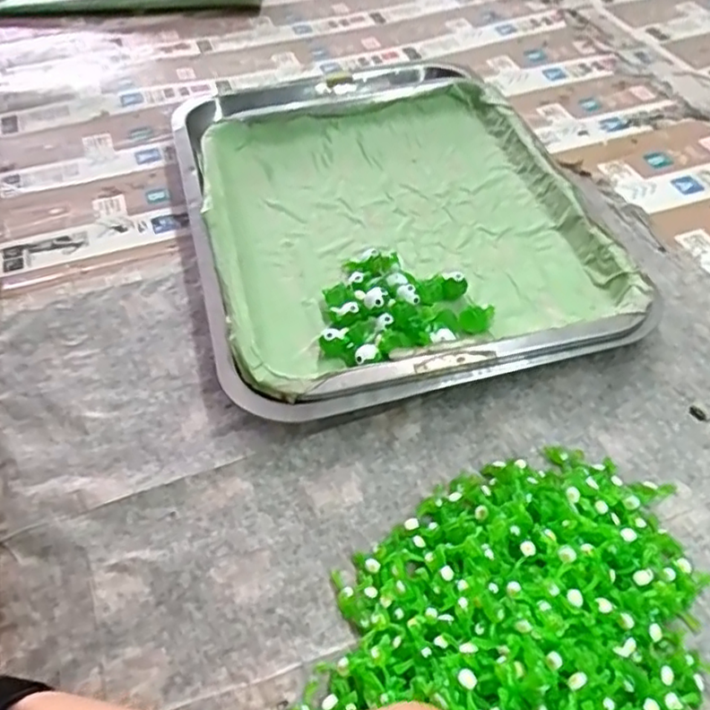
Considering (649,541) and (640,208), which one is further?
(640,208)

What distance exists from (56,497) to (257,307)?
0.488ft

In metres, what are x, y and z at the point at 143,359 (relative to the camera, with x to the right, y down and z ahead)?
(-0.126, 0.003, 0.392)

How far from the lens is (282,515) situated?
32.6cm

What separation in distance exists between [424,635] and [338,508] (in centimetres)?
7.7

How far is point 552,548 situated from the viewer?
28.5cm

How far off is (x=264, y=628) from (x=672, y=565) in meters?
0.185

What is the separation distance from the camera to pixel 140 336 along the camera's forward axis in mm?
402

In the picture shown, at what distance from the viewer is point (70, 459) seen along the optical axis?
0.347m

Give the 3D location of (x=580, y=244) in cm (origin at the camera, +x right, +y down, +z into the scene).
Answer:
(14.7, -7.2, 42.9)

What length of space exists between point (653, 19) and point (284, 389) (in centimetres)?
60.9

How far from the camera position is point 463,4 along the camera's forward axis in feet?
2.384

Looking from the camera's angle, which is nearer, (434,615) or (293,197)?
(434,615)

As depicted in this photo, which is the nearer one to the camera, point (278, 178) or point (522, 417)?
point (522, 417)

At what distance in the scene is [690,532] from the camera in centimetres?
31.6

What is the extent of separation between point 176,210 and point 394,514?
28.8cm

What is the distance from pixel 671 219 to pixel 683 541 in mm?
259

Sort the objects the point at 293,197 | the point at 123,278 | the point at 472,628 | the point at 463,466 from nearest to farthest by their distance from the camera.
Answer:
the point at 472,628 → the point at 463,466 → the point at 123,278 → the point at 293,197

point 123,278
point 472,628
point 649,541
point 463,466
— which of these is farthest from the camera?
point 123,278

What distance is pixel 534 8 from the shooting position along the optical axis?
2.299 ft

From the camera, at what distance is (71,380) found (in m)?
0.383

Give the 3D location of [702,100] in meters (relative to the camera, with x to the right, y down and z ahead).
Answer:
(0.307, -0.224, 0.582)

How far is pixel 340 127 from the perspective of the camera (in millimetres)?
544
